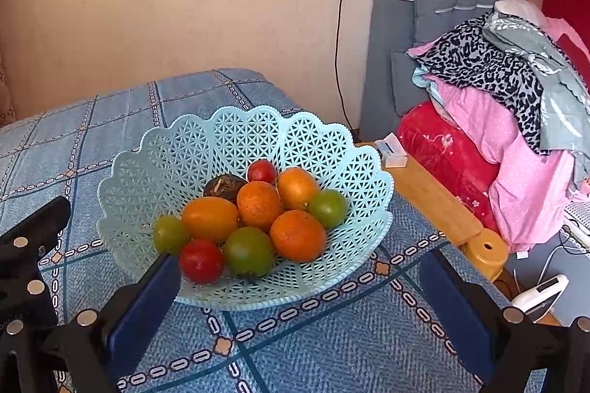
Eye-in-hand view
Please estimate how far the red fruit at (x=260, y=171) lies from the green tomato at (x=169, y=237). Measure in m. Roughly is fine.

0.11 meters.

Does the green fruit at (x=249, y=254) measure less than 0.02 meters from side to side? Write 1 for yes and 0 for no.

0

I'm trying to figure out if the green tomato at (x=169, y=237) or the red fruit at (x=260, y=171) is closer to the camera. Which?

The green tomato.

The red tomato at (x=201, y=263) is how far from the camera? Measure in m. Roughly is fine.

0.17 meters.

